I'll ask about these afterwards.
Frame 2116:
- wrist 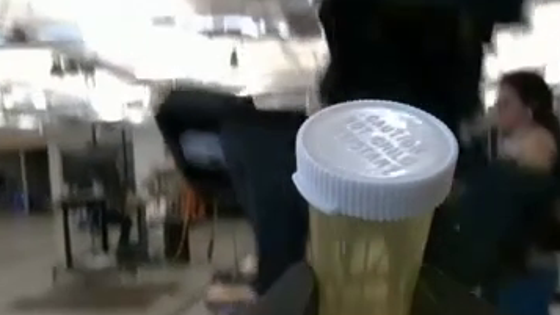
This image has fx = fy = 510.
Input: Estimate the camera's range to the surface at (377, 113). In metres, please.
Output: Around 0.09 m.
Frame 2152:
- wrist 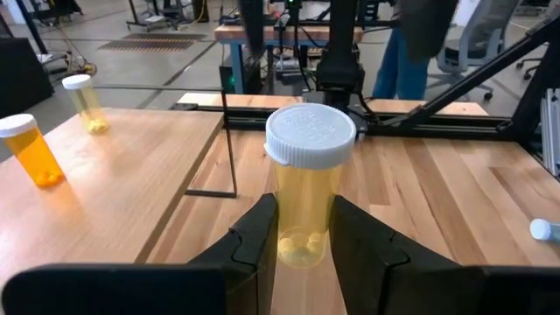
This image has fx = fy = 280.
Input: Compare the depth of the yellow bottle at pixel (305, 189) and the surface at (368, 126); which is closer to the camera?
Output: The yellow bottle at pixel (305, 189).
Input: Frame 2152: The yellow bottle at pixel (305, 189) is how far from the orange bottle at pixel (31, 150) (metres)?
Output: Around 0.26 m.
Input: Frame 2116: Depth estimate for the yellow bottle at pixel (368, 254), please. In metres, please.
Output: Around 0.08 m.
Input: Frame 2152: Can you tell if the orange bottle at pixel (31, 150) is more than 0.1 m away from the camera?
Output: Yes.
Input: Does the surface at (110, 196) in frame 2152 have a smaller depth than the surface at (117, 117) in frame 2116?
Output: Yes.
